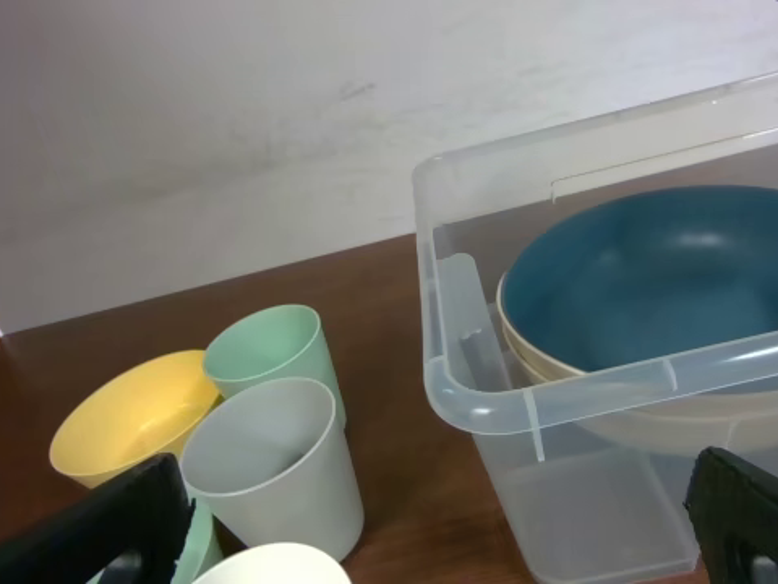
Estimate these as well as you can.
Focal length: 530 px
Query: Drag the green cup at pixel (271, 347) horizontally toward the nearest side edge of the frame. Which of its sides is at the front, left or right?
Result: left
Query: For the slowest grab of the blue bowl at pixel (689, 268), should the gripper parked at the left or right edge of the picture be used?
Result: left
